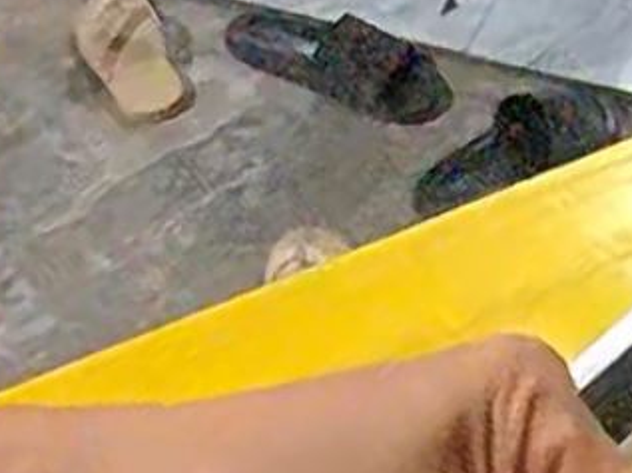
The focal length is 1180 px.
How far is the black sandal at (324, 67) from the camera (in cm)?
140.0
